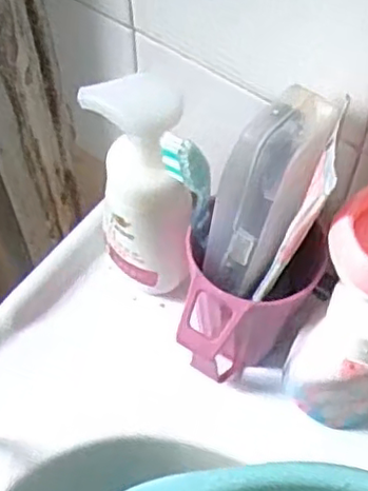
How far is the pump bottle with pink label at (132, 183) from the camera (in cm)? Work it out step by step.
Endpoints: (125, 75), (168, 293)
True size ≈ 12.7 cm
Apparent size = √((168 - 125)² + (293 - 75)²) = 222 px
Focal length ≈ 700 px
Distance = focal length · true size / apparent size = 700 · 12.7 / 222 = 40.0 cm
